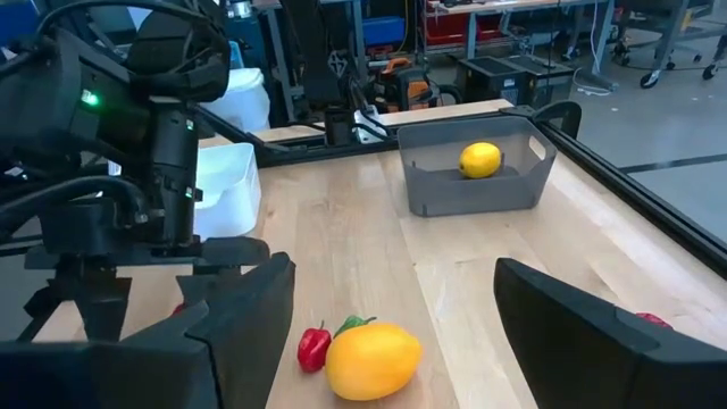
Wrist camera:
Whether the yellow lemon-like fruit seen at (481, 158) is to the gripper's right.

Yes

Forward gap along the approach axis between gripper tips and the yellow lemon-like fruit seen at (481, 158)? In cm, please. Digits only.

41.6

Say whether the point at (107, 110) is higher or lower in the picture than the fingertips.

Higher

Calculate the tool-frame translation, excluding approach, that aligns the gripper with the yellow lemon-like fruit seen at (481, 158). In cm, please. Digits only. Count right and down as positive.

15.1, 6.3

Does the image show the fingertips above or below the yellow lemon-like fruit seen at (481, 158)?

Below

